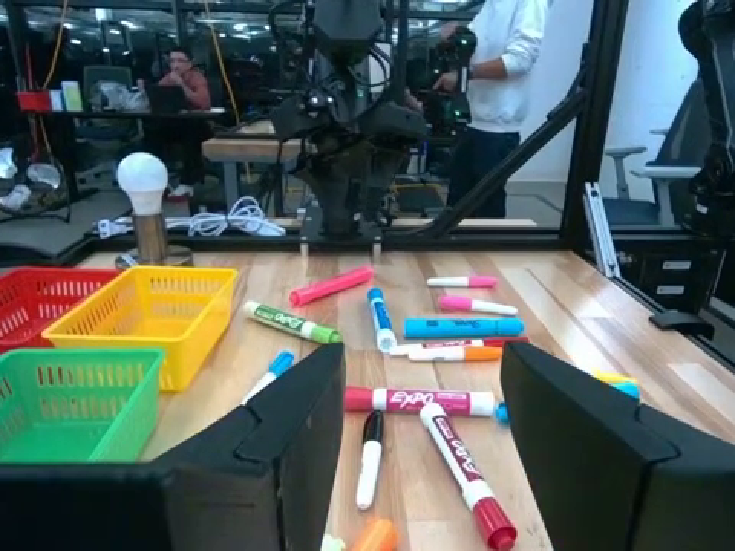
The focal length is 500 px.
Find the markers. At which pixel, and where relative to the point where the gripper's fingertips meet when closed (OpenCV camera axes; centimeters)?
[417,401], offset (2.5, 7.7, 27.0)

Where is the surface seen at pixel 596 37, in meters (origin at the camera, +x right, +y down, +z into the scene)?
(0.309, -0.321, 0.657)

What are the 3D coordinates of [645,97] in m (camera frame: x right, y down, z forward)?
(2.020, -1.296, 3.522)

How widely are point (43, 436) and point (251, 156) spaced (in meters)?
1.759

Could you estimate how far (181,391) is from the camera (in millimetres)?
411

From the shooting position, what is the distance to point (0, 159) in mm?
3680

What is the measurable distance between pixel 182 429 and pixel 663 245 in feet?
2.428

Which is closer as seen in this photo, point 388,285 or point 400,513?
point 400,513

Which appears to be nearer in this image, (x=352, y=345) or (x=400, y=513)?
(x=400, y=513)

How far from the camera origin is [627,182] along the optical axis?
8.062ft

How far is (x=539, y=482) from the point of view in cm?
8.7

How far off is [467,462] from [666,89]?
3.889 meters

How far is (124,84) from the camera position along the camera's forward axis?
389.9cm

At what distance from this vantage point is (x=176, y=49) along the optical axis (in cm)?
391.4

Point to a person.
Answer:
[504, 77]

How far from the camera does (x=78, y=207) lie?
400.6cm

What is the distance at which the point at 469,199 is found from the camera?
0.732 m

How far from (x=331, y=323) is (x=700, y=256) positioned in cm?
62.6

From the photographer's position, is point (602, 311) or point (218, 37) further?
point (218, 37)
